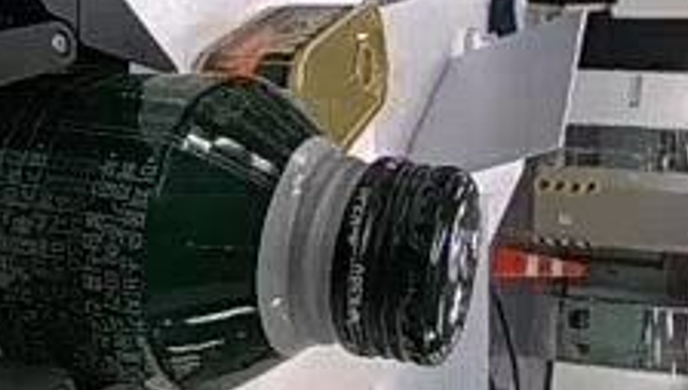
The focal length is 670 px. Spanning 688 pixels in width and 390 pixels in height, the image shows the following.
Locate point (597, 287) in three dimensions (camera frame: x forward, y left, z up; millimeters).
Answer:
(10266, -4101, -1497)

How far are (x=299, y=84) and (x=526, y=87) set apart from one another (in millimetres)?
663

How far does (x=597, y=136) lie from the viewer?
1004.9 centimetres

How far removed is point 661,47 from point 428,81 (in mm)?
9617

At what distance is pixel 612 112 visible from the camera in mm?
9862

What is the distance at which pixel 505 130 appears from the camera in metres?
0.812

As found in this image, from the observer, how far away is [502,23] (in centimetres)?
140.8

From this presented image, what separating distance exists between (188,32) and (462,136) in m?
0.625

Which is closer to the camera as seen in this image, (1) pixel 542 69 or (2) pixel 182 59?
(2) pixel 182 59

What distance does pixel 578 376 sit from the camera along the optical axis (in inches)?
394.45

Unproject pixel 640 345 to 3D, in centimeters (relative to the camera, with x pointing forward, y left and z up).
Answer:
(987.4, -468.2, -239.4)

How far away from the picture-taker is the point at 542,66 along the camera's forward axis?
2.925ft

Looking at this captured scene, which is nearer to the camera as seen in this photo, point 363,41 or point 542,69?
point 363,41

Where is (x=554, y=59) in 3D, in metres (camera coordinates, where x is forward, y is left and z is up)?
(0.881, -0.287, 0.186)

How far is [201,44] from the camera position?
0.964ft

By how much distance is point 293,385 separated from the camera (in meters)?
0.259

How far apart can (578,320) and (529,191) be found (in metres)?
3.376

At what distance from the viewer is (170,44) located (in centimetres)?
27.4

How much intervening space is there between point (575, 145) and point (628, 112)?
953 mm

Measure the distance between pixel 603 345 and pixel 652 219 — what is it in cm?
327.2
